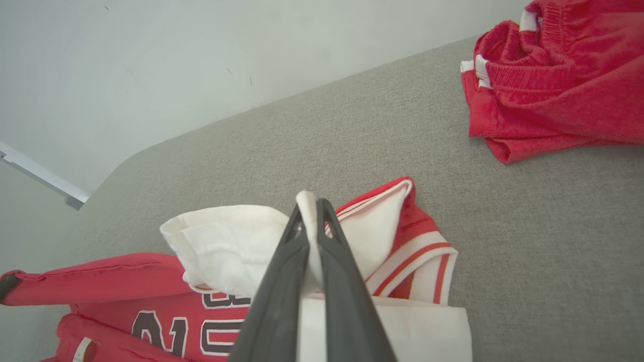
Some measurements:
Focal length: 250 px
### In three-dimensional space, how far apart are the spot at pixel (360,170) and the spot at pixel (280,49)?
about 37.2 cm

### What distance is there between the spot at pixel (135,67) and the spot at pixel (520,99)?
about 68.9 cm

### In terms of distance to the camera, which is greater: the spot at pixel (565,25) or the spot at pixel (56,194)?
the spot at pixel (56,194)

### Where along the depth axis is the spot at pixel (280,49), counting from the camera?
about 47.1 cm

### The spot at pixel (135,67) is how far from the camera?
about 53.2 cm

### Find the depth of the spot at pixel (520,99).
about 15.1 cm

